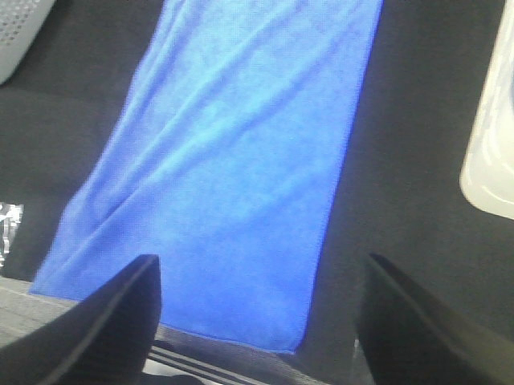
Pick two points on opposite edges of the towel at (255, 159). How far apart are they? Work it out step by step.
Physical span ~ 29.5 cm
Opposite edges: (115, 126), (338, 179)
Span in the image = sqrt((338 - 115)**2 + (179 - 126)**2) = 229 px
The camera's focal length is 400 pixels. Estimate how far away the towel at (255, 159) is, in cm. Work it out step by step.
Depth = focal length * physical span / span in the image = 400 * 29.5 / 229 = 51.5 cm
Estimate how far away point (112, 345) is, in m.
0.09
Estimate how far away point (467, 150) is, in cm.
43.2
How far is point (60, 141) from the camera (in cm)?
54.6
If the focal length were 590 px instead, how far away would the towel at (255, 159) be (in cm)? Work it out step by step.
Depth = focal length * physical span / span in the image = 590 * 29.5 / 229 = 76.0 cm
